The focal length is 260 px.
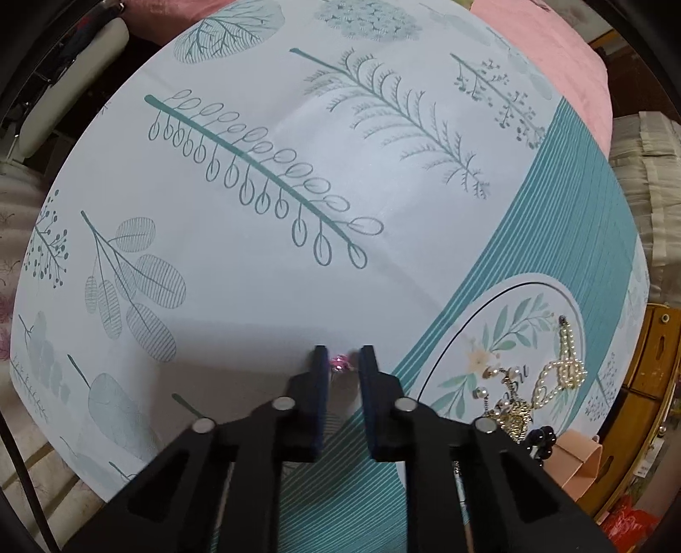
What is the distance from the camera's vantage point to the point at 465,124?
13.5 cm

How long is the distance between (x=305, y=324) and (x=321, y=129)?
0.346ft

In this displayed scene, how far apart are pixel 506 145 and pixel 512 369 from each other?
0.527 feet

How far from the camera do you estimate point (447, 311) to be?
5.41 inches

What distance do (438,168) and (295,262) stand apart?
98mm

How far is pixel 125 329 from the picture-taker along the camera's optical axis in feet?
0.38

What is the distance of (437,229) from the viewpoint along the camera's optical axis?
135mm

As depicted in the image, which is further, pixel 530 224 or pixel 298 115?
pixel 530 224

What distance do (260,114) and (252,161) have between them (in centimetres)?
3.2

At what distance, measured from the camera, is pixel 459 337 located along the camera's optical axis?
0.14 m

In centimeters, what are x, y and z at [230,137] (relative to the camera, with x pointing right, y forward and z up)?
(-6.0, 11.8, 8.4)

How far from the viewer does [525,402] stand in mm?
149

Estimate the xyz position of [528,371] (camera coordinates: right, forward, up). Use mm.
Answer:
(140, 150, -61)

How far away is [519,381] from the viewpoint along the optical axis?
14.9 cm

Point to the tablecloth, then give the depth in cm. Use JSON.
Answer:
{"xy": [263, 297], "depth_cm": 12.5}

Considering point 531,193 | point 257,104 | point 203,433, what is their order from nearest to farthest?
1. point 203,433
2. point 257,104
3. point 531,193

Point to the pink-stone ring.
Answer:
(341, 363)

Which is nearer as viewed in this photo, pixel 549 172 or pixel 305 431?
pixel 305 431

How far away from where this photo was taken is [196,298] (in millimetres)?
120
